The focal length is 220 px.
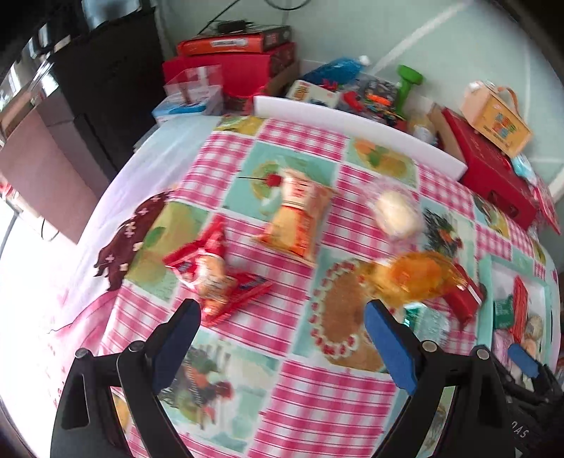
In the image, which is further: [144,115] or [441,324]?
[144,115]

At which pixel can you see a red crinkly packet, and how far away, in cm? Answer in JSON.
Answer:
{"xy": [215, 278], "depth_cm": 16.1}

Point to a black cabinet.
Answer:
(106, 92)

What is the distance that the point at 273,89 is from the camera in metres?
0.368

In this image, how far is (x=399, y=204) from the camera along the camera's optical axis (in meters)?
0.200

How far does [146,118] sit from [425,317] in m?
0.699

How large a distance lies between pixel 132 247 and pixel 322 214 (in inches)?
9.17

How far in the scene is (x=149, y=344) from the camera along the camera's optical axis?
0.067m

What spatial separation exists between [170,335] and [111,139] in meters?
0.555

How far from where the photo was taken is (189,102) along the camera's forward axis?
0.361 m

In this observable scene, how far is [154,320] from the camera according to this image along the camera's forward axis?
0.188m

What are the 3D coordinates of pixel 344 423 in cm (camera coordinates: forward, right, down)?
(14.8, 6.1, 17.4)

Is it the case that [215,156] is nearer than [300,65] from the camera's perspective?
Yes

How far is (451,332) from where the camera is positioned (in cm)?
18.6

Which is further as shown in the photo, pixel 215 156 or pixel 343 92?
pixel 343 92

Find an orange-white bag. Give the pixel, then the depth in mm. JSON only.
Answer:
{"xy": [298, 220], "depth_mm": 200}

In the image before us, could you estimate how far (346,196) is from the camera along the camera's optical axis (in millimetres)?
256

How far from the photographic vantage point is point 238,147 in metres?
0.277

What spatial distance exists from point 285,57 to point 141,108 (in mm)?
391

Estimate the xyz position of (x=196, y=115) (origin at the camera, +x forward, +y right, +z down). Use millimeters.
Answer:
(354, -169, -253)
